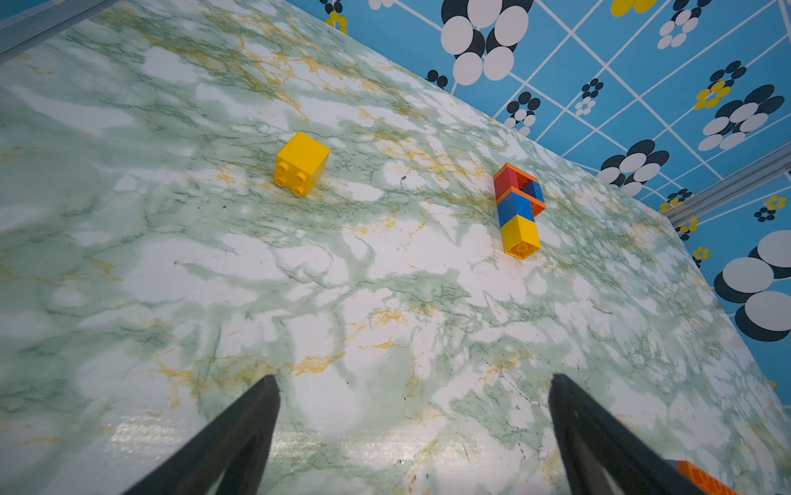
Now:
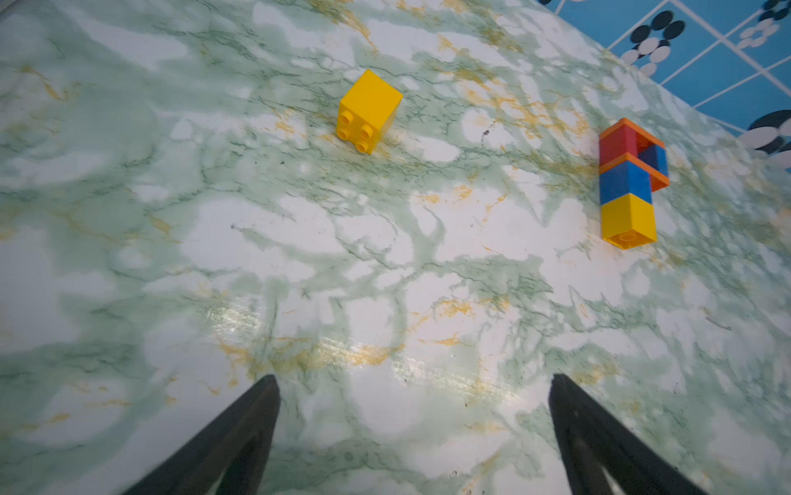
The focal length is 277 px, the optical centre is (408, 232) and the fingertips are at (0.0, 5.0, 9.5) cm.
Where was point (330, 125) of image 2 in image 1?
[268, 176]
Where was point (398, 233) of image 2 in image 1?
[334, 258]
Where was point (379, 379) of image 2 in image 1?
[322, 385]
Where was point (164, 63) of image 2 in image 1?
[110, 130]
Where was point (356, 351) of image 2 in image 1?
[299, 362]
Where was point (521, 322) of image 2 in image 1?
[447, 323]
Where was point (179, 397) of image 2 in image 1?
[115, 426]
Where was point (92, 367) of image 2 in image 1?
[16, 407]
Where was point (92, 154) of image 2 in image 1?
[29, 207]
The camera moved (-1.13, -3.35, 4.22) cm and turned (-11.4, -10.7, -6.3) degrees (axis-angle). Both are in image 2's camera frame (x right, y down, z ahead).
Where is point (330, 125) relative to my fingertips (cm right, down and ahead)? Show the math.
Match in image 1: (268, 176)
Lens distortion: small, but non-square pixels can throw off triangulation
Depth by eye ~ 21.8 cm
Right of the camera ~ -6.1 cm
Down from the camera ~ -7.9 cm
Offset = (right, down, depth) - fingertips = (-6.1, -7.9, 21.8) - (0.0, 5.0, 9.5) = (-6.1, -12.9, 12.3) cm
Between the fingers? no
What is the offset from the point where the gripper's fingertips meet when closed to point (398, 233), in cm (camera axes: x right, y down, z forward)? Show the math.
Match in image 1: (334, 258)
Lens distortion: small
Corrected for the turn = (334, 258) rotated by (11.4, 10.7, 6.3) degrees = (388, 197)
Disparity in y = 197 - 233 = -36 px
Pixels from centre = 197 - 232 = -35 px
Depth = (focal length * move down - pixels from centre * move ahead) / disparity = (277 * (-3.35) - (-35) * 4.22) / (-36) = (-927.95 - (-147.7)) / (-36) = -780.25 / (-36) = 21.7 cm
Right of the camera = (x - centre x) * depth / focal length = (398 - 408) * 21.7 / 277 = -0.8 cm
Down from the camera = (y - centre y) * depth / focal length = (233 - 232) * 21.7 / 277 = 0.1 cm
Offset = (right, down, depth) - fingertips = (-0.8, 0.1, 21.7) - (0.0, 5.0, 9.5) = (-0.8, -4.9, 12.2) cm
Between the fingers? no
